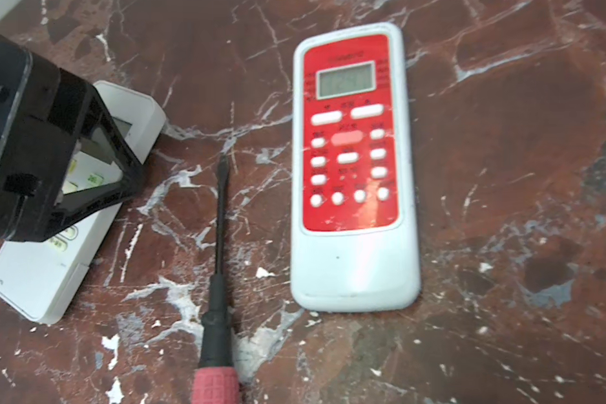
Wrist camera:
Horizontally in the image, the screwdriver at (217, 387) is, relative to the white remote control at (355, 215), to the left.
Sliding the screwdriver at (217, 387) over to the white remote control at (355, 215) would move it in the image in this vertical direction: up.
